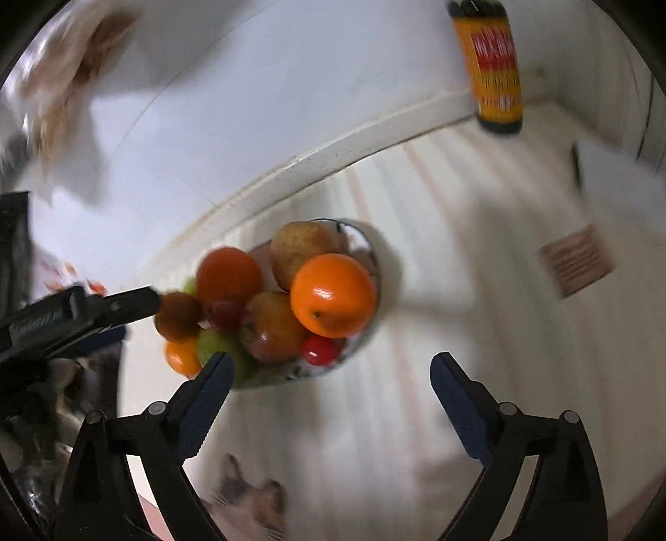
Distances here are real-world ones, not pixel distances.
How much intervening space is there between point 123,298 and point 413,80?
13.70 inches

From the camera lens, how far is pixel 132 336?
45.4cm

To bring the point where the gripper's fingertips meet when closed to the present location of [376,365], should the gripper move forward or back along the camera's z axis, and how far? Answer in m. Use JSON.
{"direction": "forward", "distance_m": 0.074}

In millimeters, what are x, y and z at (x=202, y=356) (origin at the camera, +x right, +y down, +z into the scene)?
(-118, 67, 210)

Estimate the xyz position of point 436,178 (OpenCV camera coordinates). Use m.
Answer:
(0.113, -0.113, 0.246)

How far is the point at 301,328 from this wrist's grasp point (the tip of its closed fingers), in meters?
0.070

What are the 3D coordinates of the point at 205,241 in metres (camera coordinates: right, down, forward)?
(-0.211, -0.070, 0.395)

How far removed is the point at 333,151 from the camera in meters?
0.298

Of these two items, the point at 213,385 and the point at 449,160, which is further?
the point at 449,160

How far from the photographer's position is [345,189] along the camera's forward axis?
0.300 m

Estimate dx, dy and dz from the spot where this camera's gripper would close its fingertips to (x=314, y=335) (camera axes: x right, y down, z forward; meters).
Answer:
(-0.014, 0.003, 0.067)

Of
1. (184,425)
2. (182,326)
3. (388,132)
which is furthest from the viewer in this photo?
(388,132)

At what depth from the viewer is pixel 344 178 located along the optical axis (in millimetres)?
311

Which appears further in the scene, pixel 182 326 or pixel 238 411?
pixel 238 411

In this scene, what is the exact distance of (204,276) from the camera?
0.763ft

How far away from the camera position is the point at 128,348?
0.444 meters

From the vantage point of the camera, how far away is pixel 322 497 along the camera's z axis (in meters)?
0.171

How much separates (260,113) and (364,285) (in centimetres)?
23.6

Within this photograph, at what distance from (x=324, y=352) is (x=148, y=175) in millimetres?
331

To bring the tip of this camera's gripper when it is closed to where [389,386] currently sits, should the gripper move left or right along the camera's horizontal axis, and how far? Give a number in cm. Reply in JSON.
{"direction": "right", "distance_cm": 4.5}

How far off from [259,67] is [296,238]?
197mm

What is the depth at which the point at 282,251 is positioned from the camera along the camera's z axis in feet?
0.688

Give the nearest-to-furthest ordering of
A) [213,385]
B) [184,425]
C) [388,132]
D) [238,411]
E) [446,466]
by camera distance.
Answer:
[184,425] → [213,385] → [446,466] → [238,411] → [388,132]

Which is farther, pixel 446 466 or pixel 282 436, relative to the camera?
pixel 282 436

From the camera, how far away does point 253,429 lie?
0.230 metres

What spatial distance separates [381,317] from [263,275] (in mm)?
138

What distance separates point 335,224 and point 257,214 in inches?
6.85
